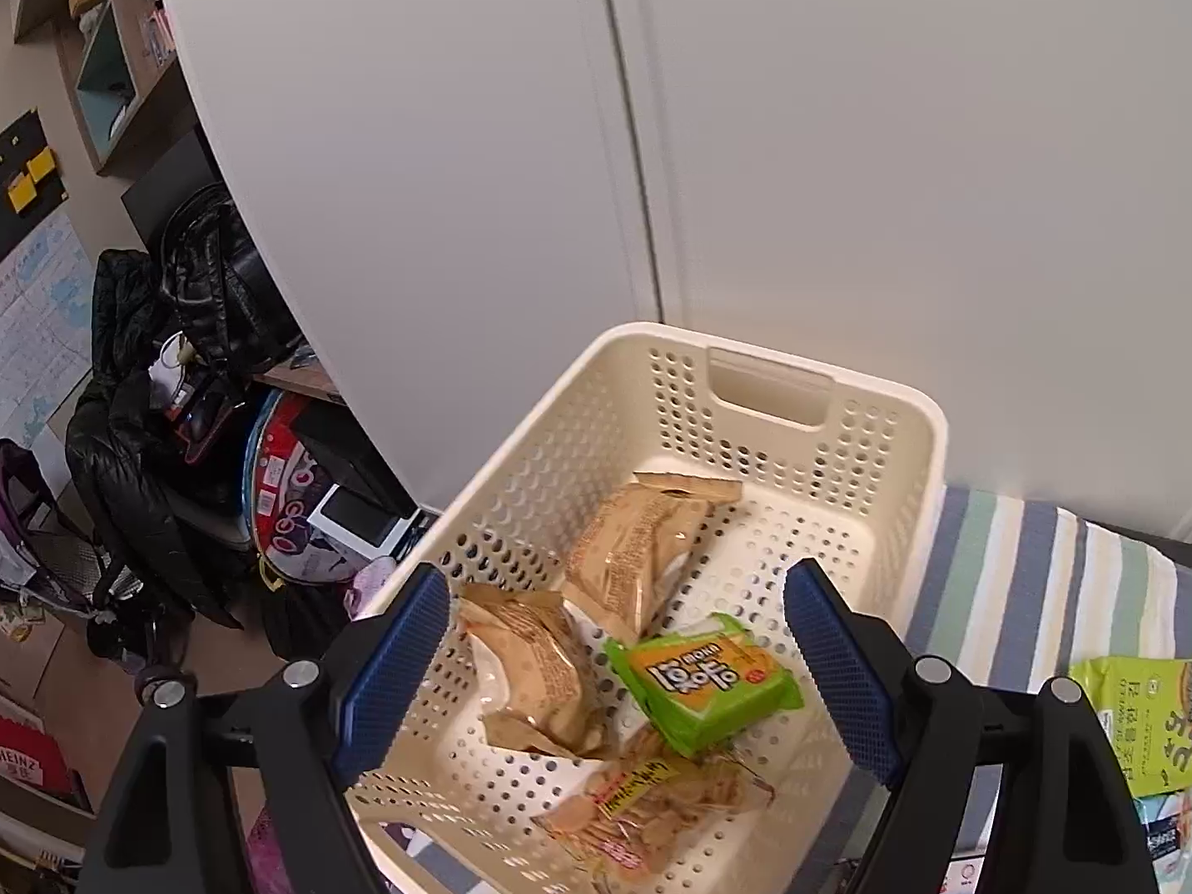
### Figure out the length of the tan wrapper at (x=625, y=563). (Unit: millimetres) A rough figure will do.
97 millimetres

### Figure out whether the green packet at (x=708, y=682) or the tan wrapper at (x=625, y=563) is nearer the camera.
the green packet

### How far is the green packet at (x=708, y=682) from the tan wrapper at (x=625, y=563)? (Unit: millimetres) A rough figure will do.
76 millimetres

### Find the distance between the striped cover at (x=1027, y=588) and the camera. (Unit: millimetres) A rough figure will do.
232 millimetres

